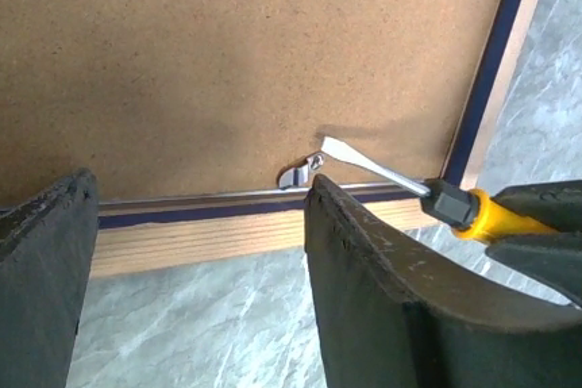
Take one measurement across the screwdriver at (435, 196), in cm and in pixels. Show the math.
Actual size ≈ 7.5 cm
Edges: (323, 140), (513, 235)
Apparent size = √((513 − 323)² + (235 − 140)²) = 212 px
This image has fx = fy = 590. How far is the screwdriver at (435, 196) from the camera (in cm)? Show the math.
Depth = focal length × actual size / apparent size = 590 × 7.5 / 212 = 20.9 cm
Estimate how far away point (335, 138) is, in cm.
21.8
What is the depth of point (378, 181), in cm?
24.8
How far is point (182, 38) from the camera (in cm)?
16.4
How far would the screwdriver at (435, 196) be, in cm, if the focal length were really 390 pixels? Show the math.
Depth = focal length × actual size / apparent size = 390 × 7.5 / 212 = 13.8 cm
